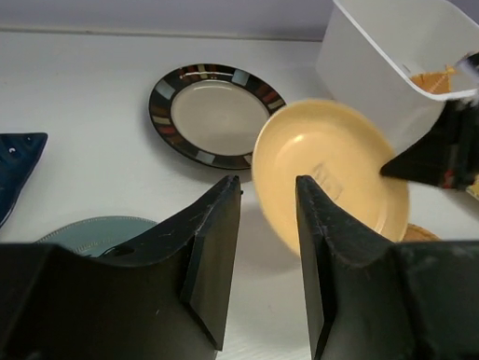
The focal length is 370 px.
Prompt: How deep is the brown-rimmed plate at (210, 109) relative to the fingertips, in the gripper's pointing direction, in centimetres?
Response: The brown-rimmed plate at (210, 109): 31.9 centimeters.

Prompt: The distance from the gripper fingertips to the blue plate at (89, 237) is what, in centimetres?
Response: Around 33.0 centimeters to the blue plate at (89, 237).

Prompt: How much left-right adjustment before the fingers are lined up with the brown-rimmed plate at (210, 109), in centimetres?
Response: Something like 10.3 centimeters to the left.

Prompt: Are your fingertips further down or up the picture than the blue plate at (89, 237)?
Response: In the picture, the fingertips appear further up.

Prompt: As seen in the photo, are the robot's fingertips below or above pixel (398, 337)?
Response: The robot's fingertips appear above pixel (398, 337) in the photo.

